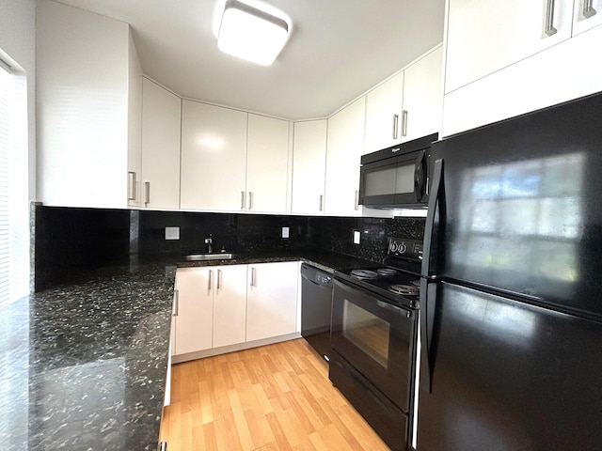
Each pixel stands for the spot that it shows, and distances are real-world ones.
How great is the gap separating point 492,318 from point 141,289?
1.57 metres

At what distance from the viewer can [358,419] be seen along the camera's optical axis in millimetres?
1603

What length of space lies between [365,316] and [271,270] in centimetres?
105

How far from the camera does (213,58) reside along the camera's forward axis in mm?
1617

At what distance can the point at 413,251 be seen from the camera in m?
1.86

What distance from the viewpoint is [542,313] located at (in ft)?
2.39

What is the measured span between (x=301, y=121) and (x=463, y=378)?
2460 millimetres

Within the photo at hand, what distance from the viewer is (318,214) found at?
2.49 metres

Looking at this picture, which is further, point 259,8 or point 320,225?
point 320,225

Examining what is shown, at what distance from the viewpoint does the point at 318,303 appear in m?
2.15

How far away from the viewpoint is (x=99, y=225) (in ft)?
6.28

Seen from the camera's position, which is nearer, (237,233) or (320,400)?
(320,400)

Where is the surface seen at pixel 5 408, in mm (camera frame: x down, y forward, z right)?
(380, 516, -614)

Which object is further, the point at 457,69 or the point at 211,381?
the point at 211,381

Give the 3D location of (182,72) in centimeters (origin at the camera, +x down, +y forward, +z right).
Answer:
(-111, 181, -86)

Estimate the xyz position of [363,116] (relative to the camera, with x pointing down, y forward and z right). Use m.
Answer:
(-0.88, 2.01, 0.50)

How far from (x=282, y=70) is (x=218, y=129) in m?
0.92

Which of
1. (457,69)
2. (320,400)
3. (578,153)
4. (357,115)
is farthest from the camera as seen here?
(357,115)

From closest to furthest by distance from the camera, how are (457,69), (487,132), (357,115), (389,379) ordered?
(487,132), (457,69), (389,379), (357,115)

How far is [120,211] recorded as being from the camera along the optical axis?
87.0 inches

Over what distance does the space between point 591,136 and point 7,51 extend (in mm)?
2039

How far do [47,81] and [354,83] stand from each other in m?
1.80

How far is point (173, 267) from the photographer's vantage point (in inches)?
73.3
